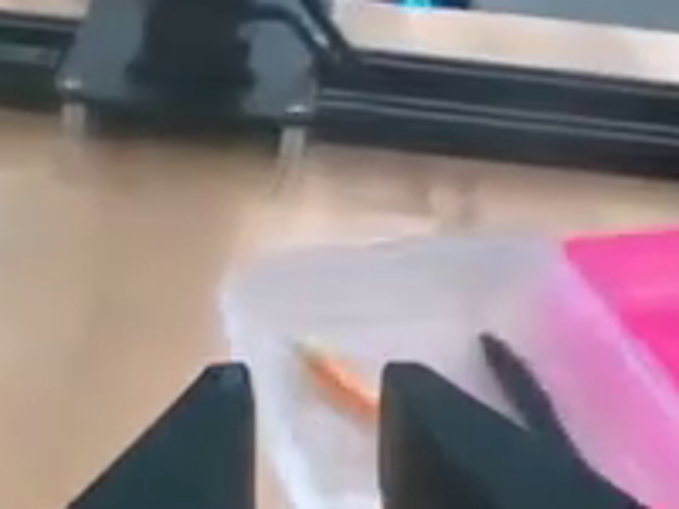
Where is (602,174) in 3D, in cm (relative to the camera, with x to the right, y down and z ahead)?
(12.8, -4.0, 56.0)

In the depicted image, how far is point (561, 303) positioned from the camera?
16.48 inches

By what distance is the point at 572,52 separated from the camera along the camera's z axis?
672mm

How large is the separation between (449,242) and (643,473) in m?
0.11

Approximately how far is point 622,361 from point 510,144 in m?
0.19

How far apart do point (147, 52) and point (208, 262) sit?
13.6cm

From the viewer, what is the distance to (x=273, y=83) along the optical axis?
53.4cm

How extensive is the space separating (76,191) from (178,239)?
0.184 feet

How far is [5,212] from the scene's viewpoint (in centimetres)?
46.3

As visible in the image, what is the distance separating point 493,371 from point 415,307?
1.50 inches

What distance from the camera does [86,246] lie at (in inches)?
17.74

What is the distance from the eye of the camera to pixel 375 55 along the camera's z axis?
1.938 ft

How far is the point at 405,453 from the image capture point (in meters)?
0.10

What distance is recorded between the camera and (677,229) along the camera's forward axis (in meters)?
0.48

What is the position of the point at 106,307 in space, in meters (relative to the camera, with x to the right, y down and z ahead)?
(-0.091, 0.020, 0.420)

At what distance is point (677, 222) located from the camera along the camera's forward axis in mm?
532

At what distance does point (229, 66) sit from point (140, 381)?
197mm

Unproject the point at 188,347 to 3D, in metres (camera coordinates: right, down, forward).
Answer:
(-0.057, 0.035, 0.409)

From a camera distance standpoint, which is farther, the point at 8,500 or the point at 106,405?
the point at 106,405
